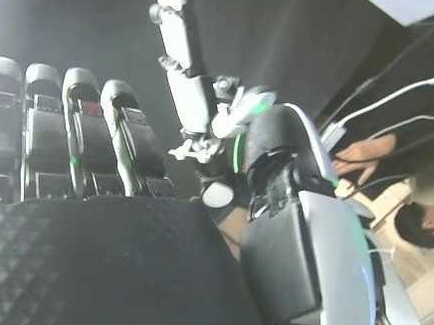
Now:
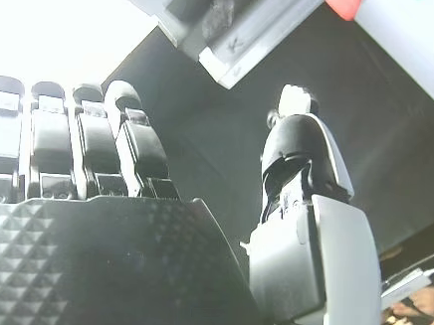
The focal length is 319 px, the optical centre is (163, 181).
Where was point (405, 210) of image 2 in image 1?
[317, 79]
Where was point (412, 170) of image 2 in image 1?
[313, 39]
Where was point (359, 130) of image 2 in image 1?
[257, 14]
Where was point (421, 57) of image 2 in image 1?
out of view
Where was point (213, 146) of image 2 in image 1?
[124, 72]
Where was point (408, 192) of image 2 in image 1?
[315, 61]
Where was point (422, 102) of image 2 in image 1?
out of view
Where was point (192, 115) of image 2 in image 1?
[92, 46]
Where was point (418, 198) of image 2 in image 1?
[325, 64]
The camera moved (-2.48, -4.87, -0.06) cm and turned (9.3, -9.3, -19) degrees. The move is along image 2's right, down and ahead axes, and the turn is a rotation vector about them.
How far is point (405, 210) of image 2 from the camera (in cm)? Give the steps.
In image 1: (317, 79)
Lens distortion: too large to triangulate
Estimated depth: about 80.3 cm
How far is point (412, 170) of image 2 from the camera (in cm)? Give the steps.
In image 1: (313, 39)
Lens distortion: too large to triangulate
Estimated depth: about 76.7 cm
